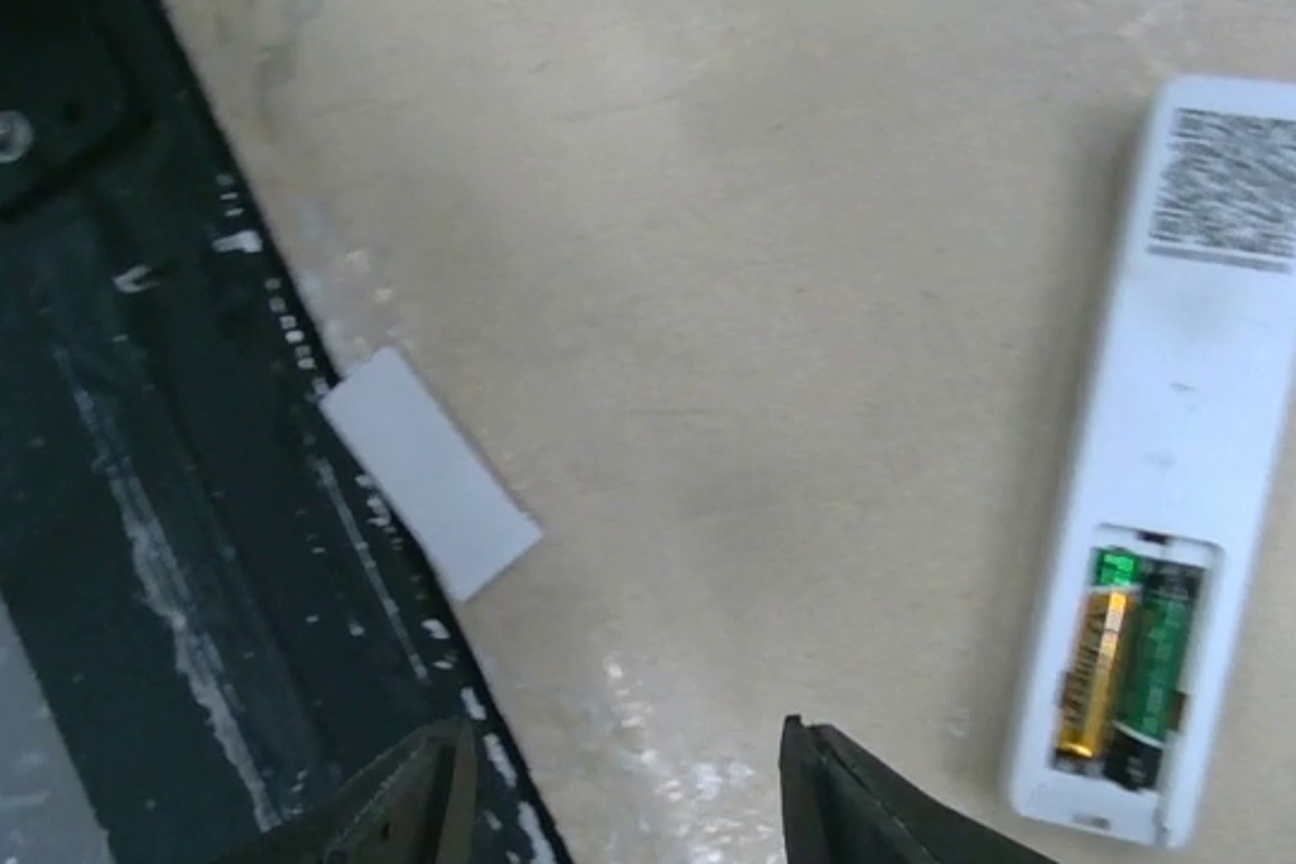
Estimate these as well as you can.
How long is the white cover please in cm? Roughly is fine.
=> 6 cm.
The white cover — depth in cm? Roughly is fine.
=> 25 cm.
